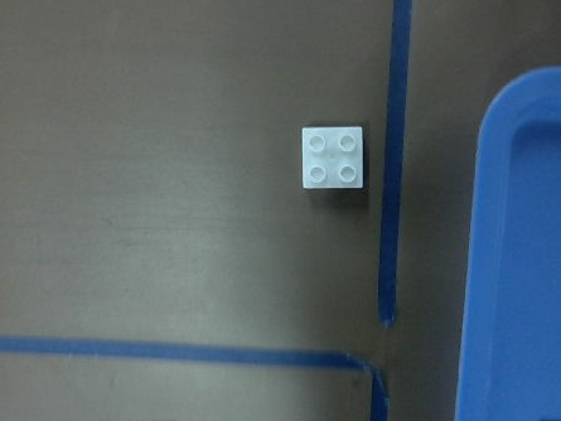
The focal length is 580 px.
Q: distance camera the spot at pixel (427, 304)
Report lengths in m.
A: ~0.34 meters
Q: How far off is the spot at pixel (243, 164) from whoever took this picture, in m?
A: ~0.34 meters
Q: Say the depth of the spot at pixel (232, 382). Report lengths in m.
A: ~0.35 meters
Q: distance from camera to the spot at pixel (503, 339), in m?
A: ~0.33 meters
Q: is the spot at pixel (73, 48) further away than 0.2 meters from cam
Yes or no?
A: Yes
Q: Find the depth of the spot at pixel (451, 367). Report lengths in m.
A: ~0.34 meters
